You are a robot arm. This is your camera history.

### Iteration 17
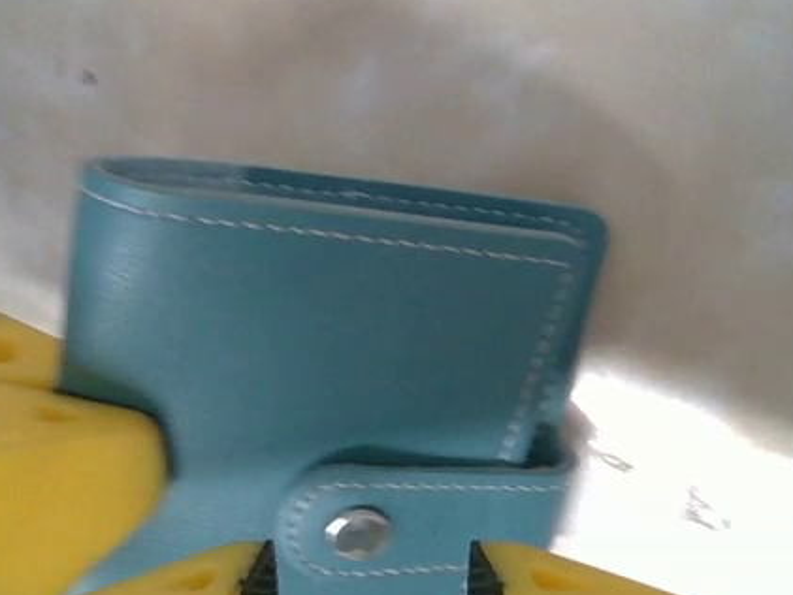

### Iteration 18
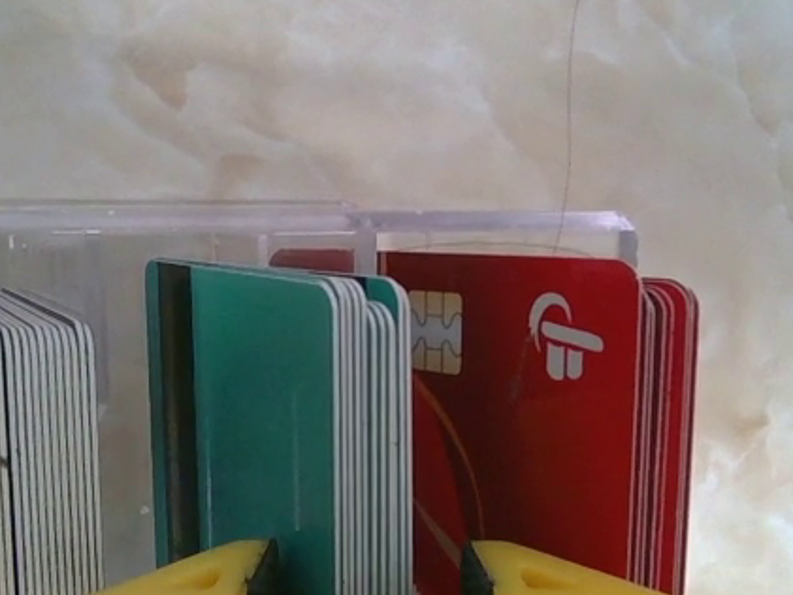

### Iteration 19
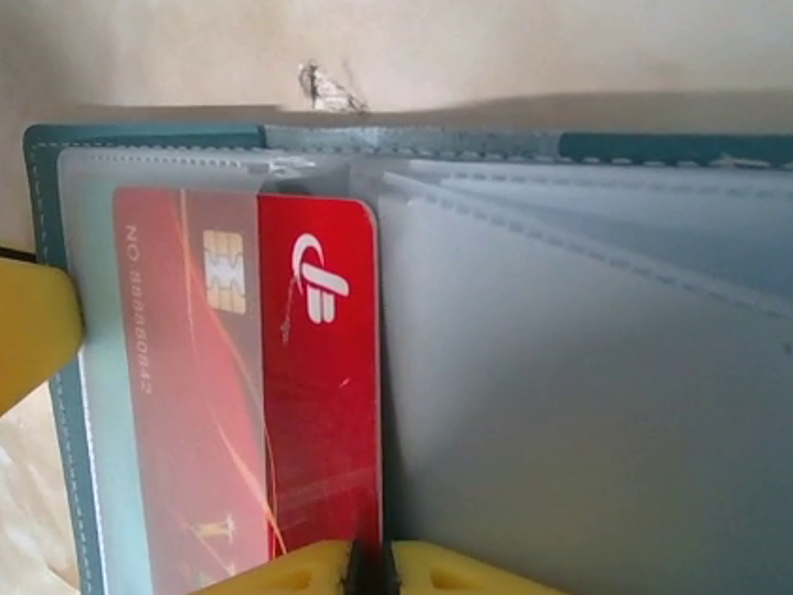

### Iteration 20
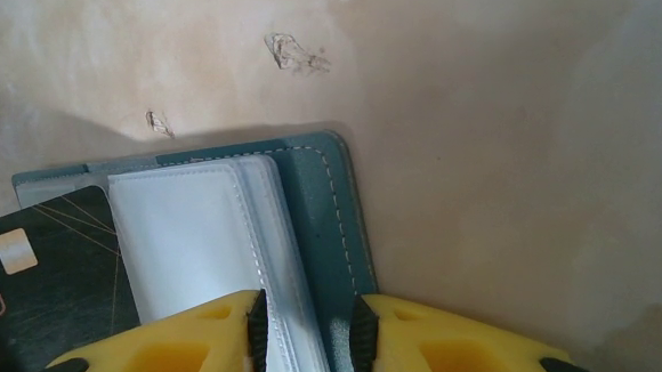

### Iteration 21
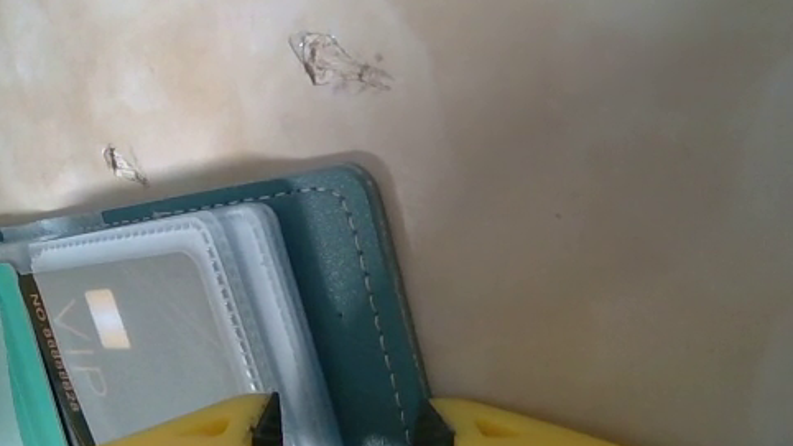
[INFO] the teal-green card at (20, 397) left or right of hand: Left.
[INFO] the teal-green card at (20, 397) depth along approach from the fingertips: 36 mm.
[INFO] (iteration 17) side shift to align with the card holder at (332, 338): Left by 6 mm.
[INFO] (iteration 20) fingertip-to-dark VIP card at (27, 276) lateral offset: Left by 80 mm.
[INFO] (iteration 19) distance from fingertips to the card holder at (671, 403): 45 mm.
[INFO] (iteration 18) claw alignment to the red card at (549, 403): Right by 21 mm, up by 21 mm.
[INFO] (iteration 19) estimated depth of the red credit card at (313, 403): 93 mm.
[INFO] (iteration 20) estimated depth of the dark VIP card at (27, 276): 124 mm.
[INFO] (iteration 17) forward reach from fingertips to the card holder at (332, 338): 27 mm.
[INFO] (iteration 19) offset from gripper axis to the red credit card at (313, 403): Left by 8 mm, up by 20 mm.
